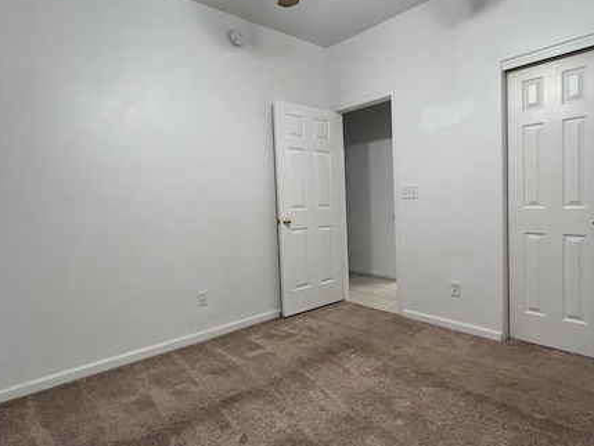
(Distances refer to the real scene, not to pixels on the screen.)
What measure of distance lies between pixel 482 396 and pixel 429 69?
2.42 metres

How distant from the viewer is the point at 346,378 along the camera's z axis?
213 cm

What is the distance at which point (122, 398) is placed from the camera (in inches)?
86.9

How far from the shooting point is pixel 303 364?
7.77 feet

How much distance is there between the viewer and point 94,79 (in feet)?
8.24

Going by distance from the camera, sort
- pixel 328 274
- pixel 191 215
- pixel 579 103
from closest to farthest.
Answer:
pixel 579 103 → pixel 191 215 → pixel 328 274

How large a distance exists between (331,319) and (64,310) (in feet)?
6.50

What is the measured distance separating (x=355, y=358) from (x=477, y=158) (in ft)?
5.69

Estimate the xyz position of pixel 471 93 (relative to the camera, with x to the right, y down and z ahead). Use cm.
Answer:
(136, -100, 248)

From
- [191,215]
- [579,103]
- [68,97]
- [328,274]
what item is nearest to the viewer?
[579,103]

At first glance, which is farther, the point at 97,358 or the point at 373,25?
the point at 373,25

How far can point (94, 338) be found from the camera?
101 inches

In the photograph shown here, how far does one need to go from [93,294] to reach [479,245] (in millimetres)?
2781

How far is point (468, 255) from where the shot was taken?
8.54ft

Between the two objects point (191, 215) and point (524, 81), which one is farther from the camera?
point (191, 215)

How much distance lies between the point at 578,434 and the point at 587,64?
212 cm

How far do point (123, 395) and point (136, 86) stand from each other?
2.06 m

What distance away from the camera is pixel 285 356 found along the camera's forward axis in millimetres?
2526

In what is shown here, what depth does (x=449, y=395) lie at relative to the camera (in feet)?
6.06

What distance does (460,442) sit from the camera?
149 centimetres

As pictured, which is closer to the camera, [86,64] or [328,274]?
[86,64]

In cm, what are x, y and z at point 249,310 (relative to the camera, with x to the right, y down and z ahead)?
(-38, 78, 323)

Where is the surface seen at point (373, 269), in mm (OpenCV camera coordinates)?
(1184, 685, 5084)
